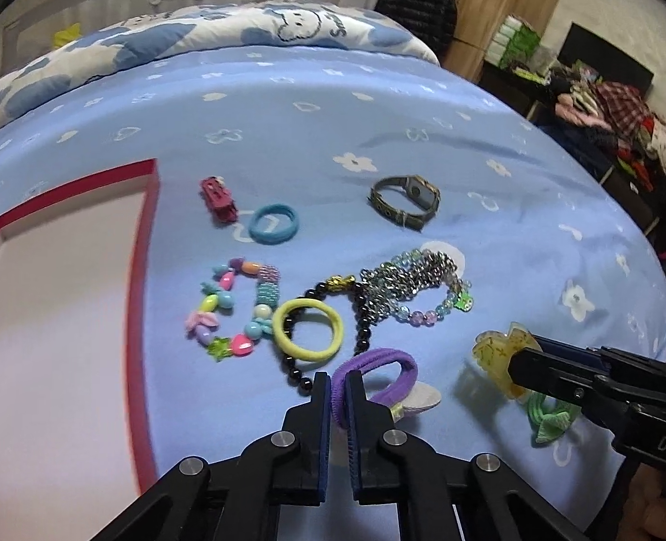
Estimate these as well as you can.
I need to know which of the spot at pixel (561, 320) and the spot at pixel (454, 491) is farther from the camera. Answer: the spot at pixel (561, 320)
At what distance from the camera does the spot at pixel (406, 151) appear, in centimetres? Answer: 30.1 cm
distance from camera to the spot at pixel (155, 258), in centimetres? Answer: 15.7 cm
At what distance from the camera does the spot at pixel (347, 282) appear, in centimetres? Answer: 16.6 cm
What's the distance from my viewpoint to the spot at pixel (221, 268), in centimetres? Answer: 15.7 cm
What distance separates the spot at pixel (391, 477) from the camera, in centimetres? Answer: 5.9 cm
Now find how far the spot at pixel (155, 258) is from the spot at pixel (561, 320). Measure in centimetres. Answer: 28.1 cm
